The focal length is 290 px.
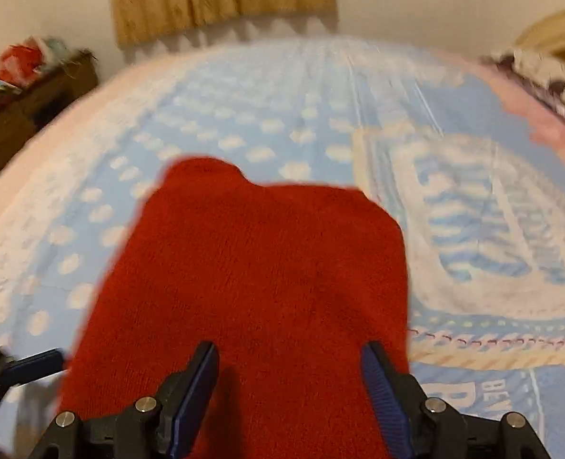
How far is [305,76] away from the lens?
0.544 m

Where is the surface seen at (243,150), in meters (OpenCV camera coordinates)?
(-0.046, -0.096, 0.344)

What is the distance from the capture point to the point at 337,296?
148 mm

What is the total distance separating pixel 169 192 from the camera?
0.216 m

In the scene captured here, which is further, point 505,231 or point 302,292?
point 505,231

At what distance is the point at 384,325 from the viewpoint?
0.139 meters

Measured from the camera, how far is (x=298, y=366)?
12.5 centimetres

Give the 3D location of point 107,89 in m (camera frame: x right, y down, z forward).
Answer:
(-0.609, -0.519, 0.822)

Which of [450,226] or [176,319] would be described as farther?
[450,226]

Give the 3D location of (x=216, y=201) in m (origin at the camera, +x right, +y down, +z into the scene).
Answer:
(-0.046, -0.020, 0.204)

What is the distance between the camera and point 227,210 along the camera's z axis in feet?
0.648

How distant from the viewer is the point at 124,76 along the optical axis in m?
0.924

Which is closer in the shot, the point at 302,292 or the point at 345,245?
the point at 302,292

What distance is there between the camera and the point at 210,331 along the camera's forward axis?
0.456 ft

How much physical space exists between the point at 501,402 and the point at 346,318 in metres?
0.125

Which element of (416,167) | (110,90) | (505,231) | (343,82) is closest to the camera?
(505,231)

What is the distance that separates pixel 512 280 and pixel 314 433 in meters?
0.204

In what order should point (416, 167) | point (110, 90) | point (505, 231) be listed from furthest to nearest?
point (110, 90)
point (416, 167)
point (505, 231)

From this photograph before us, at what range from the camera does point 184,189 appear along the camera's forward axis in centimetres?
21.6

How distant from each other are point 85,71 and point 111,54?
0.789ft

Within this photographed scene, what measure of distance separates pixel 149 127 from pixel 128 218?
0.798 ft

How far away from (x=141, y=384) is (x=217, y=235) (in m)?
0.100

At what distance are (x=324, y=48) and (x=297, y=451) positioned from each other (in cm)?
95.2
